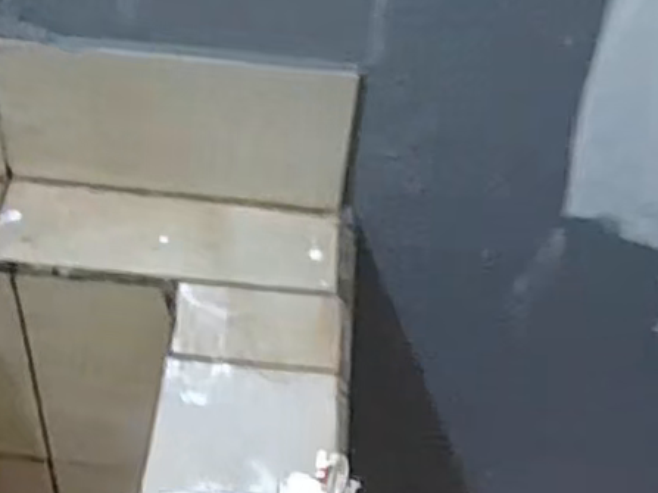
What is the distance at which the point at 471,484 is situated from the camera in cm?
122.8

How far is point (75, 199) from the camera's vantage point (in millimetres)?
857

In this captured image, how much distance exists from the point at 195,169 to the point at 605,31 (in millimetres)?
353

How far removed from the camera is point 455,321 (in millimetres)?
985

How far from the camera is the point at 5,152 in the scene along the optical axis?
841 mm

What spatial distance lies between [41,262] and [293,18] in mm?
298

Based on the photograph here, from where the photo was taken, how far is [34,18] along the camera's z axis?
0.760m

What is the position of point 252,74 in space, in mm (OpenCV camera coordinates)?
(-65, -143, 791)

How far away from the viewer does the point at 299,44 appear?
0.768 metres

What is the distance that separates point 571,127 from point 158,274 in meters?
0.364

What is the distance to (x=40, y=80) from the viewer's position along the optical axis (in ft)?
2.605

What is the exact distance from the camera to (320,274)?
0.822 metres

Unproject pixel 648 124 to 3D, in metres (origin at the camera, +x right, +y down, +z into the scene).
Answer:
(0.258, -0.100, 0.811)

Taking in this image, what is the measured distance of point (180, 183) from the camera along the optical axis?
0.849 metres

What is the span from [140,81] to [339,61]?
6.73 inches

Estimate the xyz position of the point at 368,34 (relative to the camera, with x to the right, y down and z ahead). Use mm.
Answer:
(30, -166, 752)
